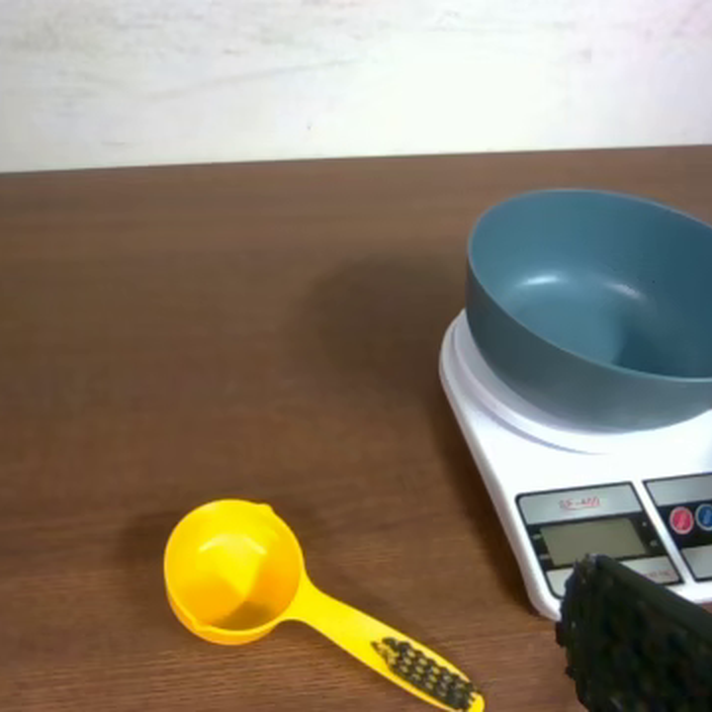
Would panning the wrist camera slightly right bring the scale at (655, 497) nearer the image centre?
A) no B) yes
B
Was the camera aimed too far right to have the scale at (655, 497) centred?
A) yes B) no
B
